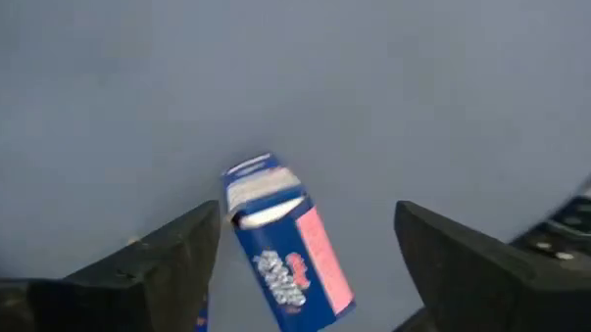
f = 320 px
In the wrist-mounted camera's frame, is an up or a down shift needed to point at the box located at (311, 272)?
Down
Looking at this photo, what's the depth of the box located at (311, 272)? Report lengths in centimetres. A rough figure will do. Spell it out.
Fifteen centimetres
